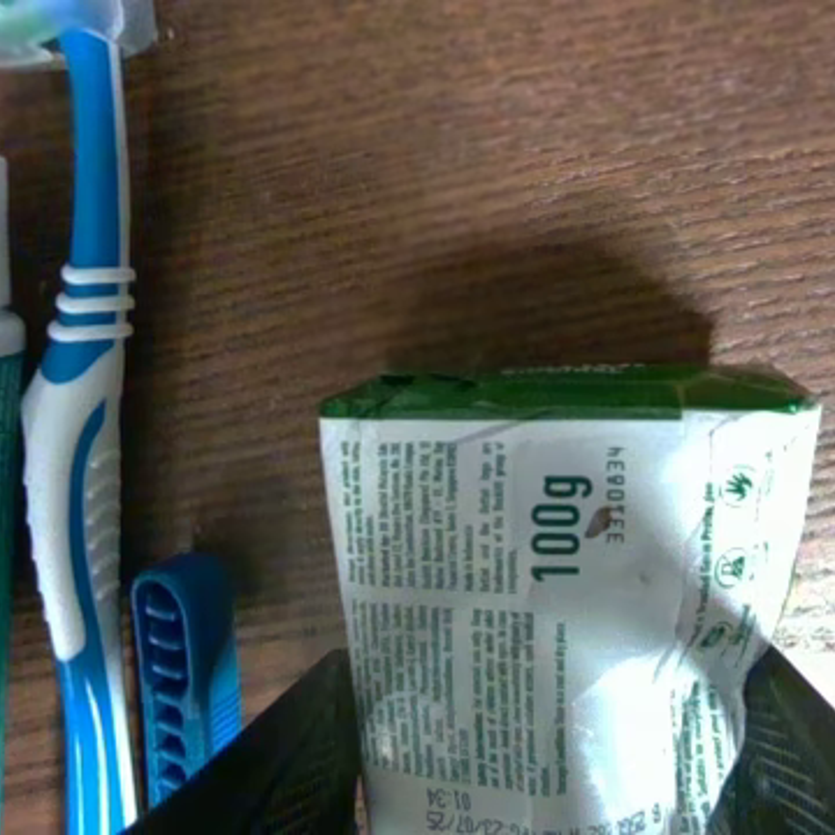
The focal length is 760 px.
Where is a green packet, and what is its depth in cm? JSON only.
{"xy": [548, 606], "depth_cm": 7.6}
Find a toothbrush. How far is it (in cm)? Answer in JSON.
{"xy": [77, 418], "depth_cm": 9.3}
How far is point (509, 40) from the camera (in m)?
0.100
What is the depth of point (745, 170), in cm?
10.5
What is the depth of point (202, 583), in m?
0.100
